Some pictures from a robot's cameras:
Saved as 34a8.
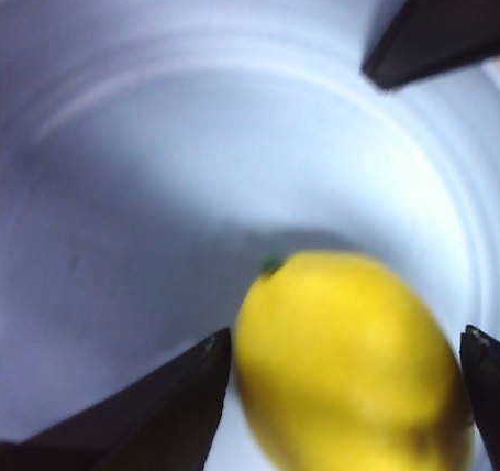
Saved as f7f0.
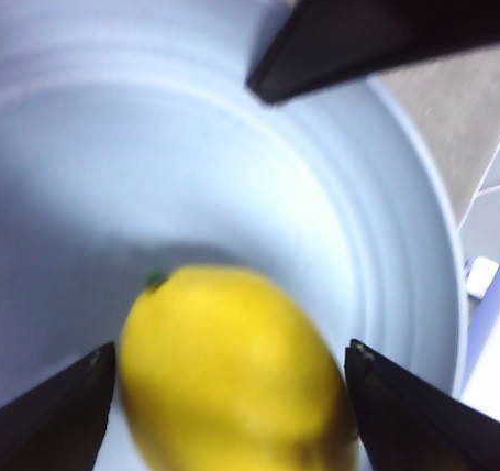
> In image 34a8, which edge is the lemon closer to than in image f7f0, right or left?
right
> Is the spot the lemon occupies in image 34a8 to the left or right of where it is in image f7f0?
right
